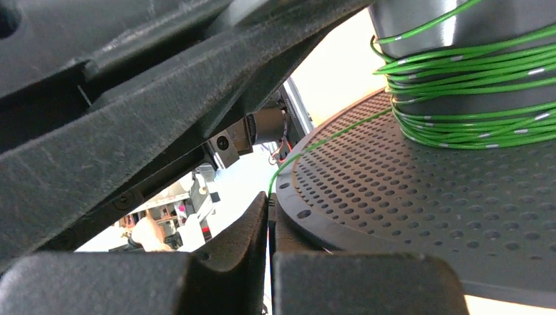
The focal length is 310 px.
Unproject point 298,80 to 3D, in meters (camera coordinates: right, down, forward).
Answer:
(0.029, -0.112, 0.449)

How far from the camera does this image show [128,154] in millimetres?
65

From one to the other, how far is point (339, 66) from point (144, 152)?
33.9 centimetres

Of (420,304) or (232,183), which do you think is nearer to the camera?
(420,304)

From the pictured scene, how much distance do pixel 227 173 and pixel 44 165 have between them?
744 mm

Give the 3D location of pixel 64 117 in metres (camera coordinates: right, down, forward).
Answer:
(-0.044, -0.008, 0.064)

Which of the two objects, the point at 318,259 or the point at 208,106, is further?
the point at 208,106

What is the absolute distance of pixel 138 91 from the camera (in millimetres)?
61

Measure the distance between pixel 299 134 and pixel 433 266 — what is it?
0.43 meters

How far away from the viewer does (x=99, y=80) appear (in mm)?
63

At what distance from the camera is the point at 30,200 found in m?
0.06

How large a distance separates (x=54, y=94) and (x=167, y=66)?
0.96 inches

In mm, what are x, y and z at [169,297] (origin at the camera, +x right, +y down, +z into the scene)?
(-11, 14, 31)

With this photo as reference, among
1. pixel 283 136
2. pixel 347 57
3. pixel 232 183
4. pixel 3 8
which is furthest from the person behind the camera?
pixel 232 183

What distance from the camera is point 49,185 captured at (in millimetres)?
62

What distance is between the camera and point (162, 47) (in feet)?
0.20

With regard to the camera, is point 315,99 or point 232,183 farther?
point 232,183

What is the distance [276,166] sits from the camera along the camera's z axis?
558 millimetres

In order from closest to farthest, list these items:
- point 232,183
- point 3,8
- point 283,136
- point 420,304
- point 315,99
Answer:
point 420,304
point 3,8
point 315,99
point 283,136
point 232,183

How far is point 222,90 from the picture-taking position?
63mm

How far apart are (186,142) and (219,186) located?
806 mm

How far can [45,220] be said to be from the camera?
0.06 metres

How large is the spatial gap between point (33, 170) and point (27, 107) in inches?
0.51
